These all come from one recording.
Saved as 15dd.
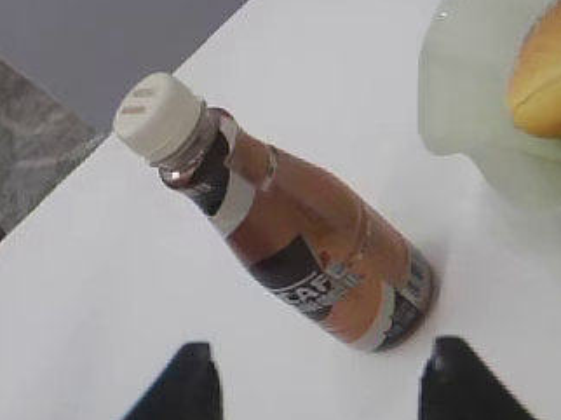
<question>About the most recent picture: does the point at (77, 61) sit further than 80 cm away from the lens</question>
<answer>yes</answer>
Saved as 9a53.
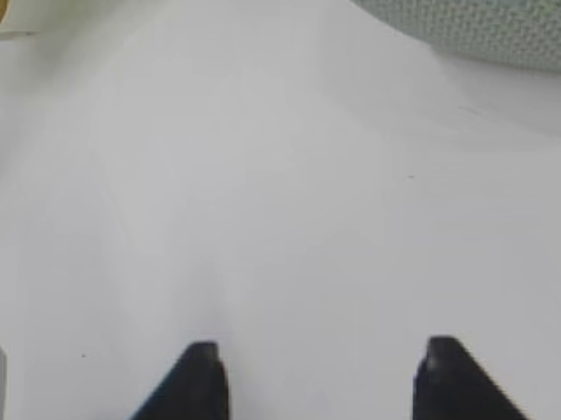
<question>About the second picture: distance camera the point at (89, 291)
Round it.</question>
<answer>It's about 42 cm away.</answer>
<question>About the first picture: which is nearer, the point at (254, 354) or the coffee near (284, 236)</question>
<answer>Going with the coffee near (284, 236).</answer>
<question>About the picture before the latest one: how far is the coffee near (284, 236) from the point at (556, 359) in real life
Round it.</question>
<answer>About 12 cm, straight-line.</answer>
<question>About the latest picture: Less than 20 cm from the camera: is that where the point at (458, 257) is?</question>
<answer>no</answer>
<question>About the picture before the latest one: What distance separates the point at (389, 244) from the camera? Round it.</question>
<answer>It's 37 cm away.</answer>
